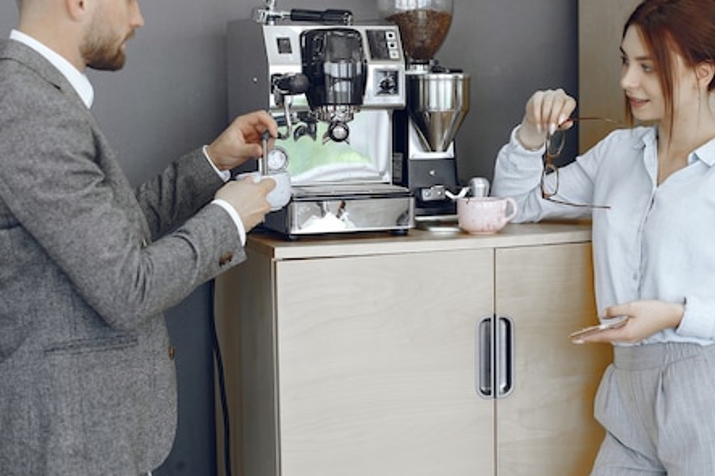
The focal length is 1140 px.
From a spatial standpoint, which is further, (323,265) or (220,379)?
(220,379)

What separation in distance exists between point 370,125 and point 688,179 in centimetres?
65

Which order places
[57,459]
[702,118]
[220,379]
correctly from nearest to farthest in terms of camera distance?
[57,459], [702,118], [220,379]

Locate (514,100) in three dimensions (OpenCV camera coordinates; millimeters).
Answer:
(389, -341, 2817)

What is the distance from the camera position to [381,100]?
2.20 metres

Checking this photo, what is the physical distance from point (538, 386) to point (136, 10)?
41.5 inches

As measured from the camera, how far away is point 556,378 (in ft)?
7.43

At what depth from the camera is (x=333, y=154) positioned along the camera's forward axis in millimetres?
2238

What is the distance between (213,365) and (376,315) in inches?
25.9

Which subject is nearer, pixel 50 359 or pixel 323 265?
pixel 50 359

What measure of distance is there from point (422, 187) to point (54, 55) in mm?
942

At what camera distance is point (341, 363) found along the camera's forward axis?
210cm

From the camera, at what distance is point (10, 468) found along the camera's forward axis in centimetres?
169

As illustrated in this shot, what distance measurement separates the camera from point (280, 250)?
6.66ft

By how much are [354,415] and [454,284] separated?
1.01 feet

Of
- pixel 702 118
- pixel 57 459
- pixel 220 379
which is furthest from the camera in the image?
pixel 220 379

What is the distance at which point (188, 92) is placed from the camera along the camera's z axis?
255 cm

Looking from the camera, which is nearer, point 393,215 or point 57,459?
point 57,459

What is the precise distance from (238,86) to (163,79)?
262 millimetres

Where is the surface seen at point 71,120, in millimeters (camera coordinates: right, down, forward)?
(-410, -169, 1650)

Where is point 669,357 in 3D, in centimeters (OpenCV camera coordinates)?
(54, 21, 197)

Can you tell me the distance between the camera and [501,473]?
2.24 metres

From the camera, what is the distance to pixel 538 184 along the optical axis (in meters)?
2.33
